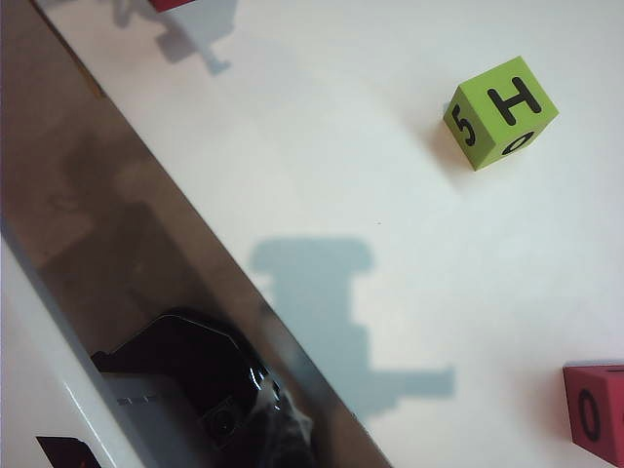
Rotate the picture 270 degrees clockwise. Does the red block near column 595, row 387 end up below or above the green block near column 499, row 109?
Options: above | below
above
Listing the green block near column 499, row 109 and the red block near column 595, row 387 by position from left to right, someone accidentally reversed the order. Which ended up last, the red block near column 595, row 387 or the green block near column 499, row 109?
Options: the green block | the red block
the green block
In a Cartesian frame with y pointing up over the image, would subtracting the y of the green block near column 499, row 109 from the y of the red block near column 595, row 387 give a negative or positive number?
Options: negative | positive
negative
